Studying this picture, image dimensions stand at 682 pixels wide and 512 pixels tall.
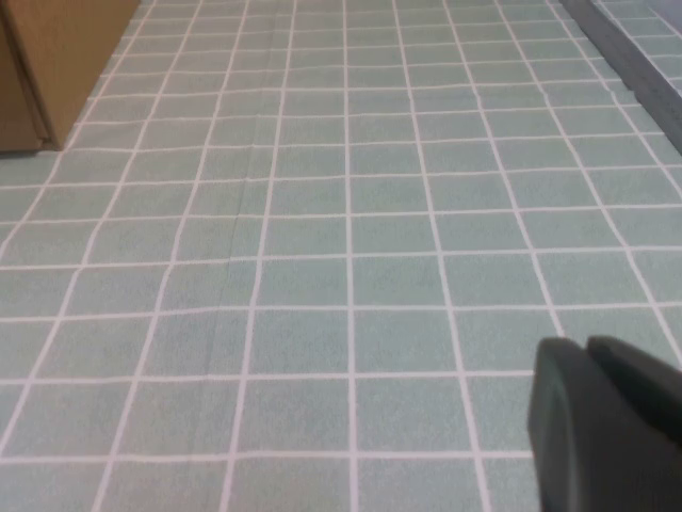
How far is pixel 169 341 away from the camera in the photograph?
1.008 ft

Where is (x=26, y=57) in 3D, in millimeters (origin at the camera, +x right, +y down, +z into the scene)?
(-190, -128, 402)

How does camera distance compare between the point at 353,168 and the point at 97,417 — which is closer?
the point at 97,417

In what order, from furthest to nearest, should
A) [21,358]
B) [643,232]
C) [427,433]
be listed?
1. [643,232]
2. [21,358]
3. [427,433]

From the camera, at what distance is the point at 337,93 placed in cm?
49.8

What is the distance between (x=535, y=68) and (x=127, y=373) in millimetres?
395

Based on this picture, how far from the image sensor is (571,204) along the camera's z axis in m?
0.378

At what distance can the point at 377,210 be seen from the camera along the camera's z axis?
1.248ft

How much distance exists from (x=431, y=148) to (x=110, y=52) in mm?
310

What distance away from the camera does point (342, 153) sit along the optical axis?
1.416 feet

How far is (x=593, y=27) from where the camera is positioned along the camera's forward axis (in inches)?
22.56

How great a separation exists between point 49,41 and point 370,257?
268 mm

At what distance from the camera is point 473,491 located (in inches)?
9.60

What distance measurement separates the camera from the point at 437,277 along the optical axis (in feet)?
1.098

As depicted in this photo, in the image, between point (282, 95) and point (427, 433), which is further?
point (282, 95)

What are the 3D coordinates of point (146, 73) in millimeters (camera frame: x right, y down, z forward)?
(-155, -159, 540)

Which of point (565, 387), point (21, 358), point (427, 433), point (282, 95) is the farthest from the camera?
point (282, 95)

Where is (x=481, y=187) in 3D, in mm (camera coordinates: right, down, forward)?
(91, -47, 395)

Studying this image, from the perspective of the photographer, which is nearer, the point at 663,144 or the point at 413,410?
the point at 413,410

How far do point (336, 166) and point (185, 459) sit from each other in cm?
22.2

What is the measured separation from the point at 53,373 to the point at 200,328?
0.223 ft

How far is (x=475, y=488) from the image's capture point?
24.5cm

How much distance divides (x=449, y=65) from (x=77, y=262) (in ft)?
1.091
